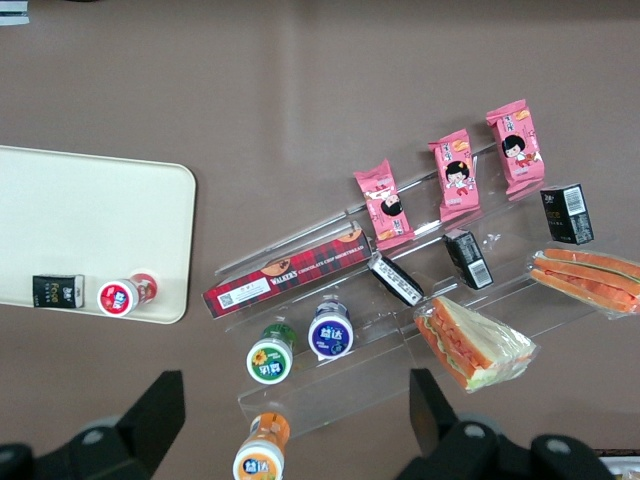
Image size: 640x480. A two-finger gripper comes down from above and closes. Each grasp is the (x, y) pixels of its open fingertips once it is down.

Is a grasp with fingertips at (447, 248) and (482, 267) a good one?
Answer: No

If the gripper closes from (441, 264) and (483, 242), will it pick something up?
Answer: Yes

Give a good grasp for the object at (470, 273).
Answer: [[447, 266], [483, 249]]

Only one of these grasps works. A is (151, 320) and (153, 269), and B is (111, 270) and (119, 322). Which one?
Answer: B

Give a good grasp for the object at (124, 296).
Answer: [[118, 272], [137, 316]]

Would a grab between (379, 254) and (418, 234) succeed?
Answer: No

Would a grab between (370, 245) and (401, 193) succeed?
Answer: No

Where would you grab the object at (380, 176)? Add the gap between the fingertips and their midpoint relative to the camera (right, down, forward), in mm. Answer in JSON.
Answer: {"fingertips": [[354, 197], [410, 215]], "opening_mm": 87, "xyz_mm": [88, -52, 582]}

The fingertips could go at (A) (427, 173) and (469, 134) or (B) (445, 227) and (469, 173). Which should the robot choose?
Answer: A

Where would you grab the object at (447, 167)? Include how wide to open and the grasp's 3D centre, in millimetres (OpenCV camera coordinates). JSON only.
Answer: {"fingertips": [[424, 181], [478, 171]], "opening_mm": 80, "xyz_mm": [189, -95, 573]}

